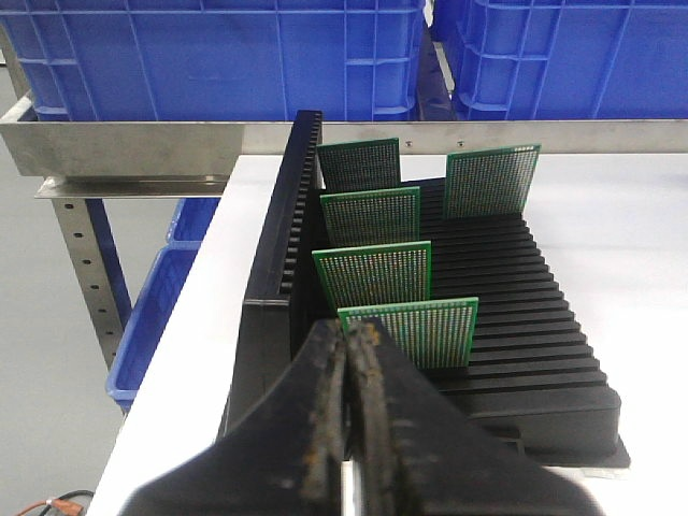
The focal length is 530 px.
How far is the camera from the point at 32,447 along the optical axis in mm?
1132

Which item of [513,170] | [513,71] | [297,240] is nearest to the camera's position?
[297,240]

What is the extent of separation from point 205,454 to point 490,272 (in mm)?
300

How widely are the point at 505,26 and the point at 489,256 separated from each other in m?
0.267

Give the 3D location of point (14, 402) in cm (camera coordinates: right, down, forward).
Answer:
(-76.5, 39.0, 122.9)

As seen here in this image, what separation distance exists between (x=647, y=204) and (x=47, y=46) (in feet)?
1.939

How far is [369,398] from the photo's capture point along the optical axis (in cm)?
9.1

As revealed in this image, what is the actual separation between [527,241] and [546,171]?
20.3 centimetres

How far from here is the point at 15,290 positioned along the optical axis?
61.93 inches

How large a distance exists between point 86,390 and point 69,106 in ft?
2.985

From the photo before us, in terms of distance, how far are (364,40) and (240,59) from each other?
4.99 inches

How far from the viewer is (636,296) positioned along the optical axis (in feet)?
1.236

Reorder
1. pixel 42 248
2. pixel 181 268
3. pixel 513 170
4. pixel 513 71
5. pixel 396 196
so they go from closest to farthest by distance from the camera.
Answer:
pixel 396 196 < pixel 513 170 < pixel 513 71 < pixel 181 268 < pixel 42 248

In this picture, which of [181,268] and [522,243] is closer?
[522,243]

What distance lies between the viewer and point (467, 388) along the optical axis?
0.268 meters

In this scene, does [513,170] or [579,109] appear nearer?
[513,170]

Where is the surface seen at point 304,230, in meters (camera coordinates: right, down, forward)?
(-0.021, -0.002, 0.278)

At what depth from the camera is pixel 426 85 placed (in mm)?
636

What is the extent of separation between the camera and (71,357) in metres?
1.344

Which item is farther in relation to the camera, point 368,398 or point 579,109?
point 579,109

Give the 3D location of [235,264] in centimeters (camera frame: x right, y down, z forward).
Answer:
(-8.6, 2.4, 41.5)

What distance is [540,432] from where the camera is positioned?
0.258 metres

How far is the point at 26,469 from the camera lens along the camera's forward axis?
1.090m
